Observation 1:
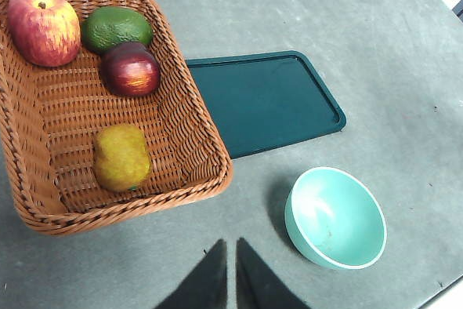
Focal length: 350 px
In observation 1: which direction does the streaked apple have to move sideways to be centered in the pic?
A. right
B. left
A.
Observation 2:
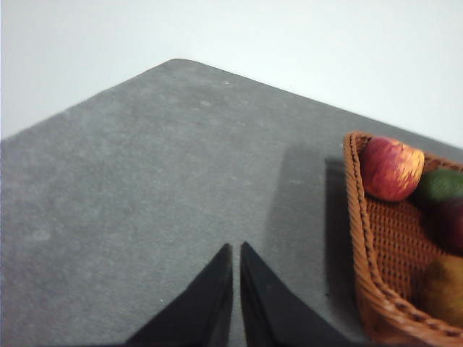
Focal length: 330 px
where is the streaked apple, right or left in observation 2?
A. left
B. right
B.
